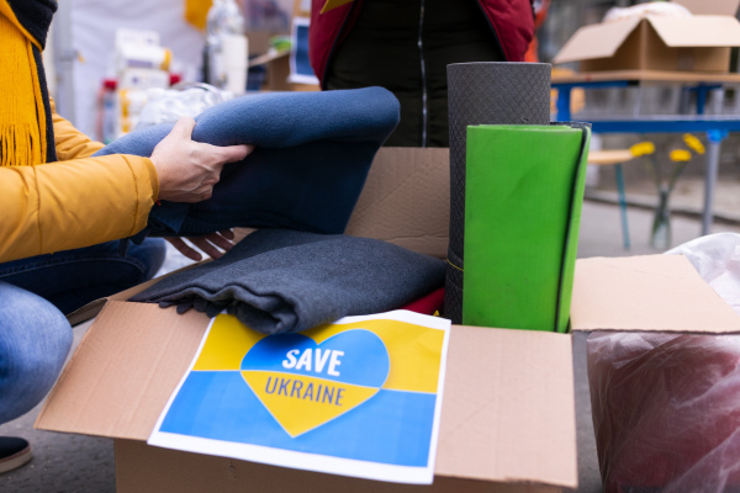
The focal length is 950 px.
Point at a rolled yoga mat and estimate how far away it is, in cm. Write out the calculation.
Pixel: (484, 109)
Edges: (444, 313), (506, 62)
Size in pixels = √((506 − 444)² + (313 − 62)²) = 259 px
Actual size ≈ 32.9 cm
Distance = focal length × actual size / size in pixels = 950 × 32.9 / 259 = 120.7 cm
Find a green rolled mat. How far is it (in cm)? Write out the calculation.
Pixel: (522, 224)
Edges: (512, 328), (532, 126)
Size in pixels = √((532 − 512)² + (328 − 126)²) = 203 px
Actual size ≈ 22.8 cm
Distance = focal length × actual size / size in pixels = 950 × 22.8 / 203 = 106.7 cm
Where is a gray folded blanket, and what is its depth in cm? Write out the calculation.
Pixel: (300, 281)
Edges: (132, 298), (443, 271)
Size in pixels = √((443 − 132)² + (298 − 271)²) = 312 px
Actual size ≈ 38.6 cm
Distance = focal length × actual size / size in pixels = 950 × 38.6 / 312 = 117.5 cm
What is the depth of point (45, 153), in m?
1.224
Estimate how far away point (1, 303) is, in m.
1.111
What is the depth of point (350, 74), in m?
1.673
